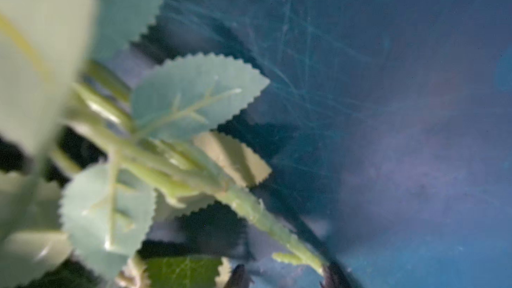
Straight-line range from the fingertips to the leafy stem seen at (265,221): 1.3 inches.
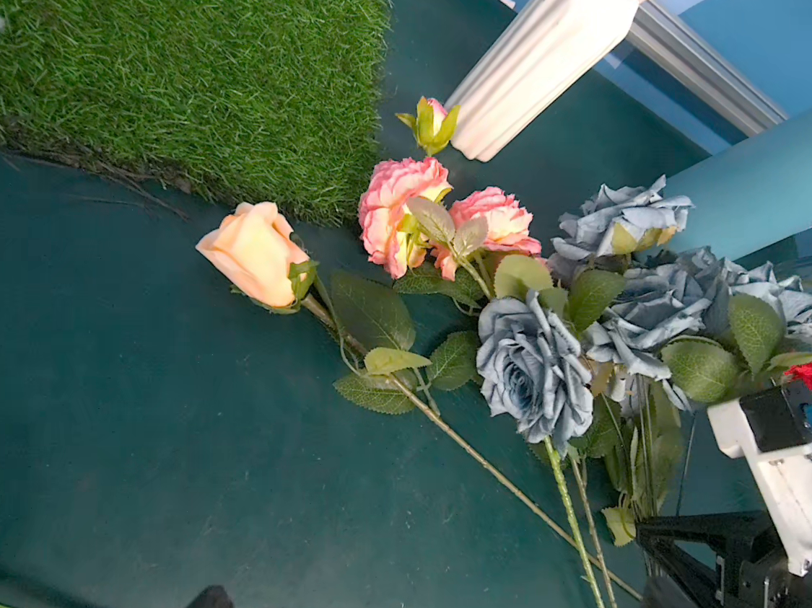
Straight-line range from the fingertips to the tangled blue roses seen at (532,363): 7.9 inches.
